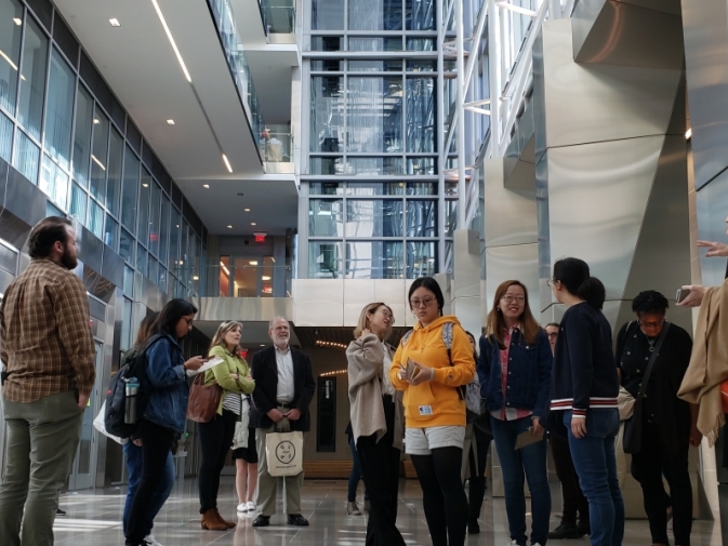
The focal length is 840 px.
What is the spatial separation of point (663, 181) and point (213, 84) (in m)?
12.8

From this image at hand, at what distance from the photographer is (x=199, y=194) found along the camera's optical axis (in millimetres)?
25815

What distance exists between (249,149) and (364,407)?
59.0 ft

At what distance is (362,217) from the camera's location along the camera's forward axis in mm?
27455

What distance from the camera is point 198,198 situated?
2627 centimetres

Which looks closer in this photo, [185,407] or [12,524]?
[12,524]

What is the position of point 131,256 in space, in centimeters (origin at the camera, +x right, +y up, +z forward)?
(-546, 38, 1987)

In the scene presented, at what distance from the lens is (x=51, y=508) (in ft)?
13.2

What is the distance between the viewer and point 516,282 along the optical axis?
18.6 ft

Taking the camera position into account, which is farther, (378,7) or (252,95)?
(378,7)

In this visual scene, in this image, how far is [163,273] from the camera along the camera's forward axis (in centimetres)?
2340

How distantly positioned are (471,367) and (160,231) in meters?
19.5

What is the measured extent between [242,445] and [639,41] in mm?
5368

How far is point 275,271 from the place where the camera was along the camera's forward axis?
2509 centimetres

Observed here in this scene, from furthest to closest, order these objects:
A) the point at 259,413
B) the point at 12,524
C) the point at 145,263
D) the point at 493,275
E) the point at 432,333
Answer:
the point at 145,263
the point at 493,275
the point at 259,413
the point at 432,333
the point at 12,524

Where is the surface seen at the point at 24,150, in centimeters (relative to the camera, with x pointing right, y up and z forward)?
(-543, 195, 1355)

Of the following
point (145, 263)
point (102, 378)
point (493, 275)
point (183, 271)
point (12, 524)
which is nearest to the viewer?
point (12, 524)

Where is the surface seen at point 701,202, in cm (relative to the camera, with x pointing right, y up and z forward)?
(182, 38, 453)

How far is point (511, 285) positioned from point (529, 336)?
1.19 feet

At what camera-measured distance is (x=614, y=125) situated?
7.97 metres

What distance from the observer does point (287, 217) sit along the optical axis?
28.8 m

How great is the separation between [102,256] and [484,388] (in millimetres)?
12478
